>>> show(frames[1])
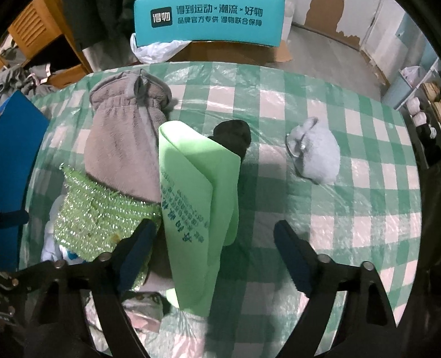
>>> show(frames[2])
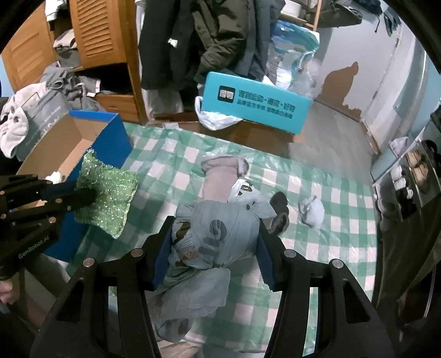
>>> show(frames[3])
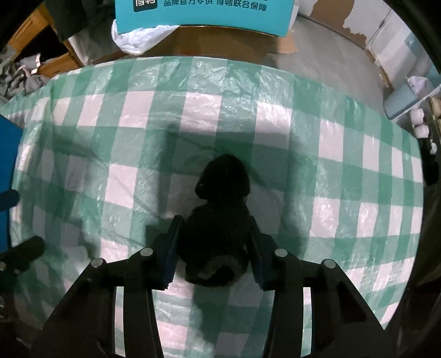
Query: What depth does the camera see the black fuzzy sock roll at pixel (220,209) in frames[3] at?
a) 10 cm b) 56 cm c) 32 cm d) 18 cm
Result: a
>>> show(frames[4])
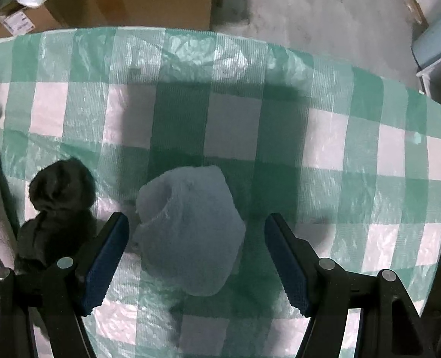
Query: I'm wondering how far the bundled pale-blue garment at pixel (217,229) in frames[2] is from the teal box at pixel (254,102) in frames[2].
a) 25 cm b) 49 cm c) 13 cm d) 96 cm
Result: b
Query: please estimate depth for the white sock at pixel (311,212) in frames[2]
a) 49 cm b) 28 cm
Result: b
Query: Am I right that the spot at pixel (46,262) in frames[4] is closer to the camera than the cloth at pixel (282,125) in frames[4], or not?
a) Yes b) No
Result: a
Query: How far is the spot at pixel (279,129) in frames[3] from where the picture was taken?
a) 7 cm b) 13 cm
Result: b
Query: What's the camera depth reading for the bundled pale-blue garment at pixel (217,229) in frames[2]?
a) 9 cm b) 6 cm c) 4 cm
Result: a
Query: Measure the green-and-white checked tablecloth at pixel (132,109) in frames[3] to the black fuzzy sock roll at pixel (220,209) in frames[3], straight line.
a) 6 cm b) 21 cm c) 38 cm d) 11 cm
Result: d
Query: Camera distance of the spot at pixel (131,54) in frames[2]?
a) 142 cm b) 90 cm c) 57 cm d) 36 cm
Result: c
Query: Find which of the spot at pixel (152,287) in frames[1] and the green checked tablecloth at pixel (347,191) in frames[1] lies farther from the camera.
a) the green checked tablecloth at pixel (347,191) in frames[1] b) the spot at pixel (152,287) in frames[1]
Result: a
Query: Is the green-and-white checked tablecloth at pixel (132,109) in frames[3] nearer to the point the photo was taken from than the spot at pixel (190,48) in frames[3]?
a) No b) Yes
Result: b
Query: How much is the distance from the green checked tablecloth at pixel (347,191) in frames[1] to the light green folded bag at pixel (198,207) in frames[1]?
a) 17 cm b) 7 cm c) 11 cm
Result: a
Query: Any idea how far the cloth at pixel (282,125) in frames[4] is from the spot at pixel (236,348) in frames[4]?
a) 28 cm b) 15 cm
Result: b
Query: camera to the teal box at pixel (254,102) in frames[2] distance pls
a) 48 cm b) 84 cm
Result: a
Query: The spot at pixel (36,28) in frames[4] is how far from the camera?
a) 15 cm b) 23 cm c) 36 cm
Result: c
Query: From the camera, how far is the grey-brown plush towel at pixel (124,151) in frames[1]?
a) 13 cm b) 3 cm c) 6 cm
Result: a
